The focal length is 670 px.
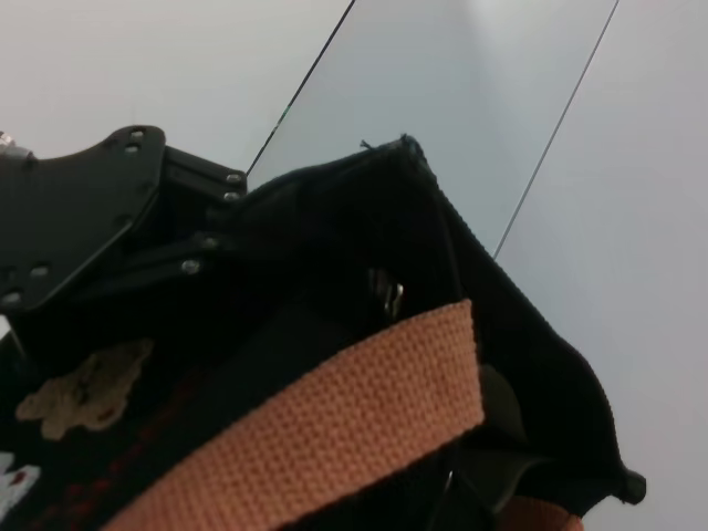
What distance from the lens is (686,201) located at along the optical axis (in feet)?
2.09

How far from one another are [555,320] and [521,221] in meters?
0.11

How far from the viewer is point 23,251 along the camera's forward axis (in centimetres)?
15.1

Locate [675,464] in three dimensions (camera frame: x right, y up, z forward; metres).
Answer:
(0.253, -0.159, 0.546)

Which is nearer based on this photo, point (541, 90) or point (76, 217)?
point (76, 217)

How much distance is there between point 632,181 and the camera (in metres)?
0.67

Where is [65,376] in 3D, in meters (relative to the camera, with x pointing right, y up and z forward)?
(-0.071, -0.026, 0.162)

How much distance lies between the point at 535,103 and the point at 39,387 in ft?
2.25

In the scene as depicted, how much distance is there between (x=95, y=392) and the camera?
16.0cm

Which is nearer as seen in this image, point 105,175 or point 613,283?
point 105,175

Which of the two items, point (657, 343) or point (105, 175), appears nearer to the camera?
point (105, 175)

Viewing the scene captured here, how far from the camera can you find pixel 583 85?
2.434 feet

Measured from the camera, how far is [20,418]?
16.0cm

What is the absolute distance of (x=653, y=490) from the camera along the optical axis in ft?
1.78

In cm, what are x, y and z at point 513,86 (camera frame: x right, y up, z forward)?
(17.6, 20.8, 77.8)

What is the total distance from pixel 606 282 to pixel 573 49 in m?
0.30

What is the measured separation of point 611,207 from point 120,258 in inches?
23.35

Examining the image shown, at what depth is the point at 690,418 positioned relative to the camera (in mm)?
556

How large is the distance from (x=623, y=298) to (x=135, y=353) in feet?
1.78

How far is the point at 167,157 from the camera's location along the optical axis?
0.590ft

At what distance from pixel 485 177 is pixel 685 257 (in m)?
0.22
